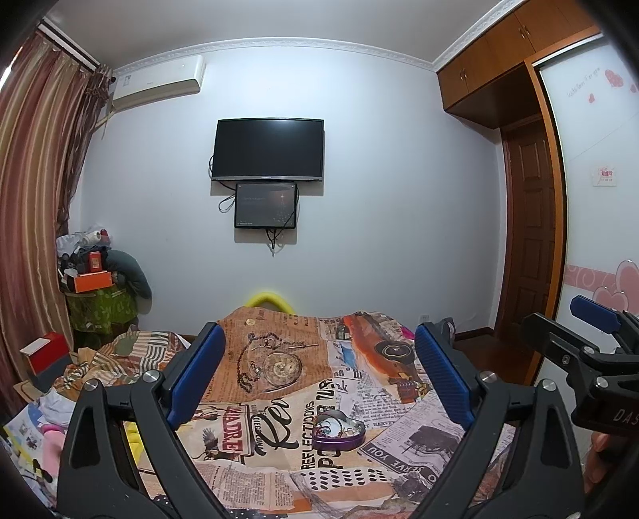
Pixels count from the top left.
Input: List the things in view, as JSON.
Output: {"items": ["wall-mounted screen", "dark box below the screen", "air conditioner", "striped curtain", "newspaper-print cloth", "purple-rimmed container", "wooden door", "overhead cupboards", "panel with pink hearts", "pile of belongings", "black gripper arms with blue pads"]}
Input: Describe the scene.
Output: A bedroom has a bed covered with a newspaper-print cloth, with a small purple-rimmed container lying on it. A screen and an air conditioner hang on the pale wall, with a striped curtain and a pile of belongings on the left and a wooden door on the right. Black gripper arms with blue pads reach in from the bottom and right edges.
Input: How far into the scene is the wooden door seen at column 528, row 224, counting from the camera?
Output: 1.48 m
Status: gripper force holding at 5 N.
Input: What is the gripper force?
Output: The gripper force is 5 N.
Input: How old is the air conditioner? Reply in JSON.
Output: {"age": null, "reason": "The photo can't show how old it is."}
